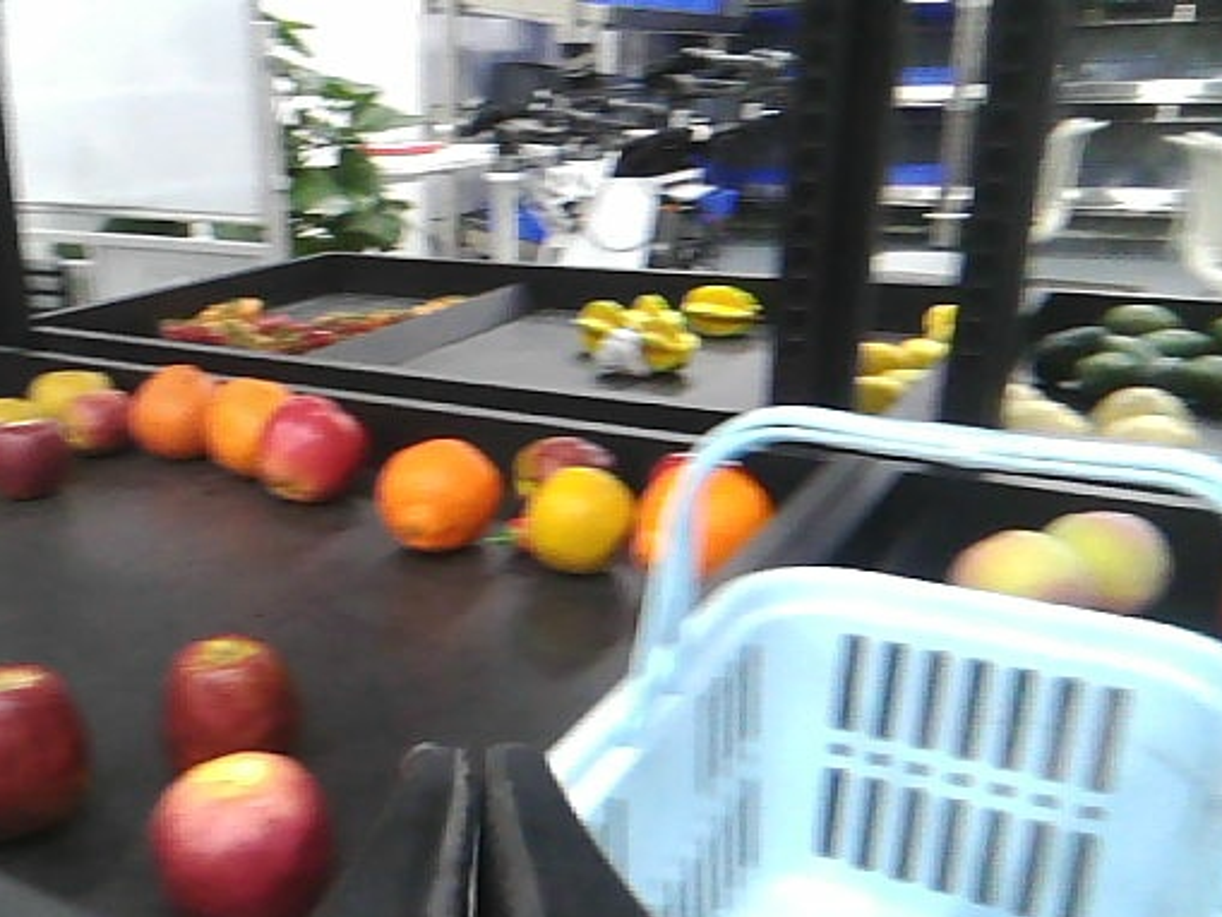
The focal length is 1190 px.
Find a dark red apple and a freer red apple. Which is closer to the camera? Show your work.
Dark red apple: pixel (243, 838), depth ≈ 49.9 cm
Freer red apple: pixel (231, 697), depth ≈ 60.2 cm
Comparison: 49.9 < 60.2
Answer: dark red apple
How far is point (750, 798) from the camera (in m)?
0.528
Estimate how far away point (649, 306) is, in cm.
162.7
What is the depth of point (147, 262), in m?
2.244
